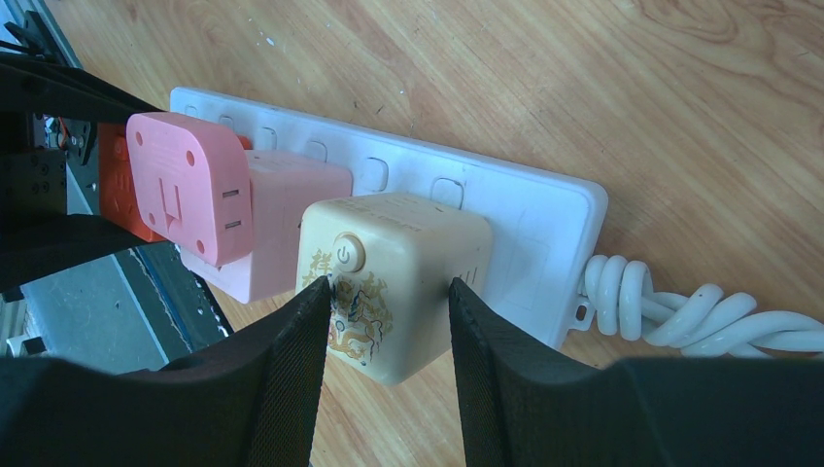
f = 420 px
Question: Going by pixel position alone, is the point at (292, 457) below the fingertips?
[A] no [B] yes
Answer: [B] yes

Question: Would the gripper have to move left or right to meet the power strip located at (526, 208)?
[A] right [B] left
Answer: [A] right

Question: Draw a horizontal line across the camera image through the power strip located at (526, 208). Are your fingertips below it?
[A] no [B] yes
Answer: [B] yes

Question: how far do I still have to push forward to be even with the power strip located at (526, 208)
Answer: 31 millimetres

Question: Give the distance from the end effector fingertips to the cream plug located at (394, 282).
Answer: 19 millimetres

